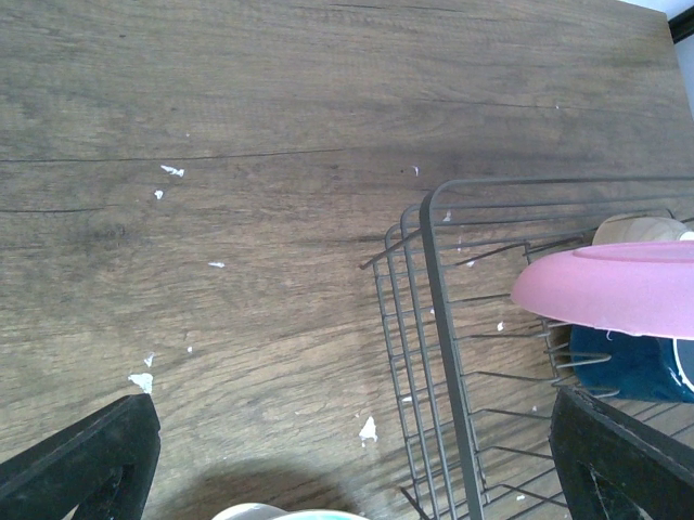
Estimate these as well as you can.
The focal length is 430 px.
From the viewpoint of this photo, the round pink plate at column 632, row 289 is 20.0 cm away.
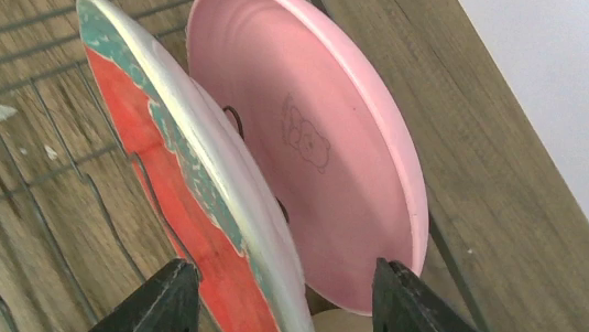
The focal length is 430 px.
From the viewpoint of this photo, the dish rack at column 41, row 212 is 28.3 cm away.
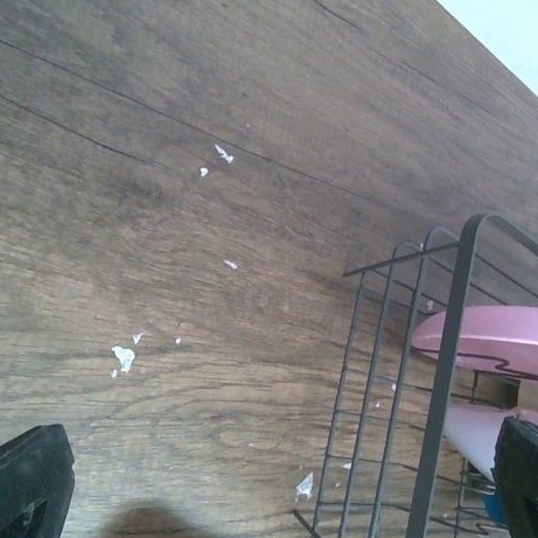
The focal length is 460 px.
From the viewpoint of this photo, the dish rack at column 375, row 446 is 36.7 cm away.
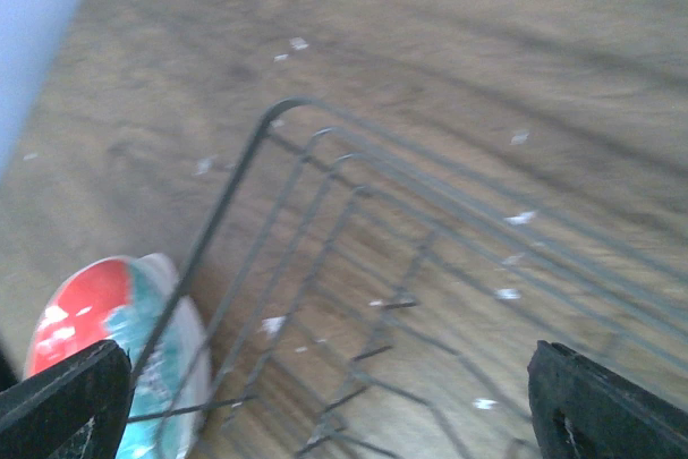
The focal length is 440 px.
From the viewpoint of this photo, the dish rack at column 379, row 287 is 30.7 cm away.
